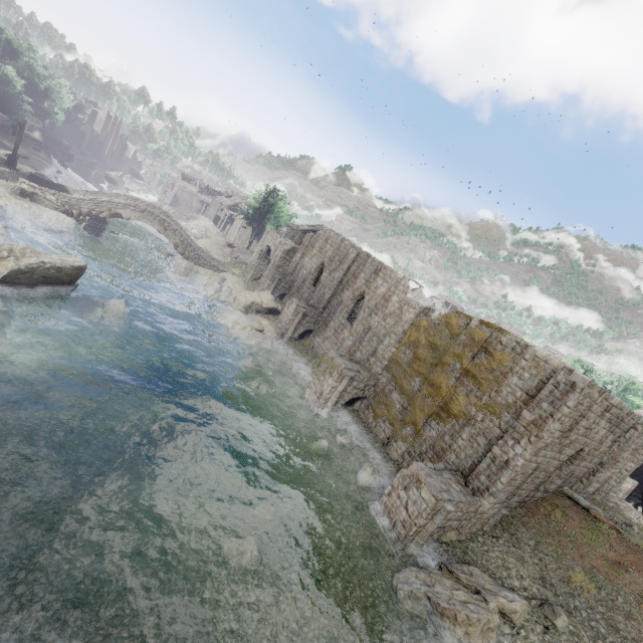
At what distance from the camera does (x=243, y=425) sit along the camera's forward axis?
682 inches

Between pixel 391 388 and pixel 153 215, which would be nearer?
pixel 391 388

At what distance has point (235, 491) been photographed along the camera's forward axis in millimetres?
13180

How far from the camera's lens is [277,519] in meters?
12.7

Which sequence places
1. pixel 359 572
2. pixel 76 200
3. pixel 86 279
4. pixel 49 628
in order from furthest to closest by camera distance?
1. pixel 76 200
2. pixel 86 279
3. pixel 359 572
4. pixel 49 628

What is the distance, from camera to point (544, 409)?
1393cm

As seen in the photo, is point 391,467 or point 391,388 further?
point 391,388

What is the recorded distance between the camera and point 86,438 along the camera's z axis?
12352 millimetres

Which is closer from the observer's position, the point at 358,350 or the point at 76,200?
the point at 358,350

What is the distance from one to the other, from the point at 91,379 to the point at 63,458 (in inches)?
198

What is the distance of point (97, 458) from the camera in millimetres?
11812

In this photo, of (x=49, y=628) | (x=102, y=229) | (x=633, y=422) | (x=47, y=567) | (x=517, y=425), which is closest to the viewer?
(x=49, y=628)

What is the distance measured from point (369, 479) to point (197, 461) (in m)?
8.44

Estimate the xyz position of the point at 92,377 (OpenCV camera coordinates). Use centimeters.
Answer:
(-1098, 268, 1545)

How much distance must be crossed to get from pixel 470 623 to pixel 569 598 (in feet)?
21.1

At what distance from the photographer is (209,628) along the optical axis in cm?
854

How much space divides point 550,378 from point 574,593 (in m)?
8.95

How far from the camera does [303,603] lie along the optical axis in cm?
1019

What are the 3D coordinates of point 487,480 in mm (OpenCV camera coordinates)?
(7560, 7240, 14617)

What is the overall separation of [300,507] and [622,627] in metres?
13.5

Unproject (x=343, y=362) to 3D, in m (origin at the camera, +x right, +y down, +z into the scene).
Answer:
(1.40, 2.64, 20.84)

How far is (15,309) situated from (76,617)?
1494 centimetres

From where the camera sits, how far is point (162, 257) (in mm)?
37781
